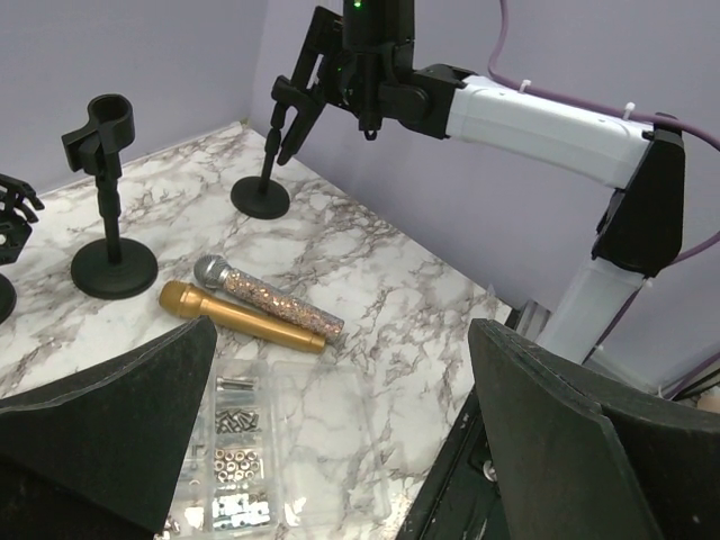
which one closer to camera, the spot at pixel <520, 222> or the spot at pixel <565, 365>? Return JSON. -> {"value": "spot at pixel <565, 365>"}
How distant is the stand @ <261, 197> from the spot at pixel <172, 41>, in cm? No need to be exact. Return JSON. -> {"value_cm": 29}
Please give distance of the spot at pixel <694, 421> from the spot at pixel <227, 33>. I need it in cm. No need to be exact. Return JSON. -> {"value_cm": 94}
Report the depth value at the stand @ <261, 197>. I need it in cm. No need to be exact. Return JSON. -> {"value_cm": 82}
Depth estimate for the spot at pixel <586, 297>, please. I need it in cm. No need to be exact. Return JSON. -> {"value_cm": 47}
